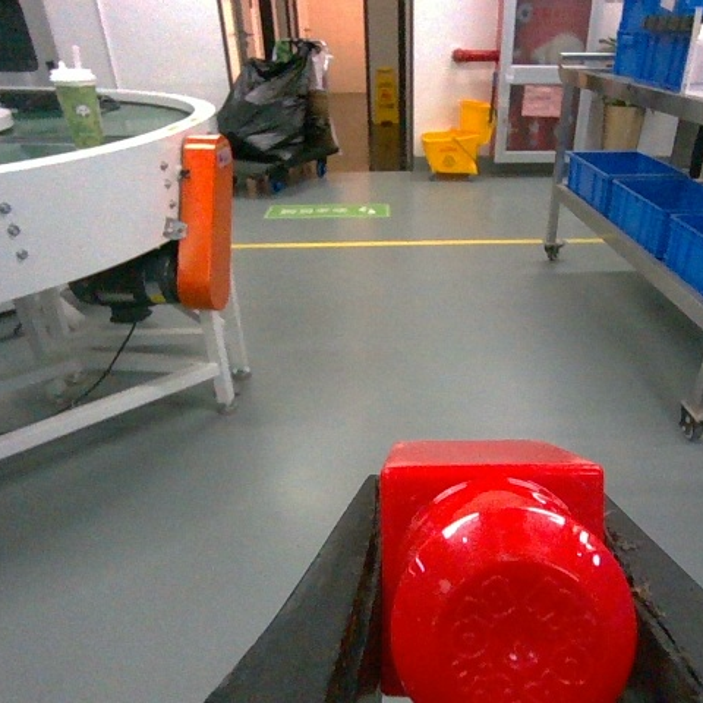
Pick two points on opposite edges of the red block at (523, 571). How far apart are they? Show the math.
Actual size ≈ 3.0 cm
Opposite edges: (381, 571), (621, 571)
Size in the image = 621 - 381 = 240 px
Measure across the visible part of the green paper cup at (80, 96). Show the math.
Actual size ≈ 7.7 cm
Opposite edges: (60, 104), (95, 92)
Size in the image = √((95 - 60)² + (104 - 92)²) = 37 px
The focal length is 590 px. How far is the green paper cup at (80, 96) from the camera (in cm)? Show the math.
Depth = focal length · actual size / size in the image = 590 · 7.7 / 37 = 122.8 cm
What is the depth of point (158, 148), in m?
1.372
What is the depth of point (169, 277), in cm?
147.9
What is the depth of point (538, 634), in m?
0.063
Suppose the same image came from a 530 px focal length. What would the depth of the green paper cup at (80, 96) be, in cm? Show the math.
Depth = focal length · actual size / size in the image = 530 · 7.7 / 37 = 110.3 cm
